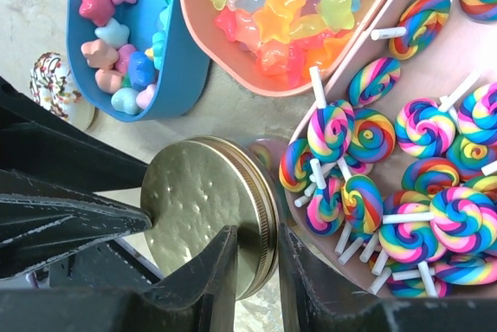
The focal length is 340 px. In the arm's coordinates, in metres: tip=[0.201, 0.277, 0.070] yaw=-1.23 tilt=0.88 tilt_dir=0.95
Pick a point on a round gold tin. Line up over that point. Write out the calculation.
Round gold tin: at (205, 184)
Where the gripper would land: (258, 232)
Gap right in the picture ~ -0.026 m
Gap up in the picture ~ 0.020 m
Picture right, in the arm's axes = (cos(yaw), sin(yaw)) = (cos(-1.23), sin(-1.23)) = (0.334, -0.942)
Picture up, in the arm's axes = (-sin(yaw), cos(yaw)) = (0.942, 0.334)
Move = gap right * picture right + gap up * picture up = -0.026 * (0.334, -0.942) + 0.020 * (0.942, 0.334) = (0.010, 0.031) m
New position = tip + move = (0.201, 0.277) + (0.010, 0.031) = (0.211, 0.308) m
Distance to move = sqrt(0.010**2 + 0.031**2) = 0.033 m
Lined up already (within 0.02 m)? 0.033 >= 0.02, so no
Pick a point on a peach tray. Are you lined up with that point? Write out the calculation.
Peach tray: at (493, 48)
Where the gripper would land: (258, 232)
Gap right in the picture ~ 0.078 m
Gap up in the picture ~ 0.076 m
Picture right, in the arm's axes = (cos(yaw), sin(yaw)) = (cos(-1.23), sin(-1.23)) = (0.334, -0.942)
Picture up, in the arm's axes = (-sin(yaw), cos(yaw)) = (0.942, 0.334)
Move = gap right * picture right + gap up * picture up = 0.078 * (0.334, -0.942) + 0.076 * (0.942, 0.334) = (0.098, -0.048) m
New position = tip + move = (0.201, 0.277) + (0.098, -0.048) = (0.299, 0.229) m
Distance to move = sqrt(0.098**2 + (-0.048)**2) = 0.109 m
Lined up (within 0.02 m)? 0.109 >= 0.02, so no
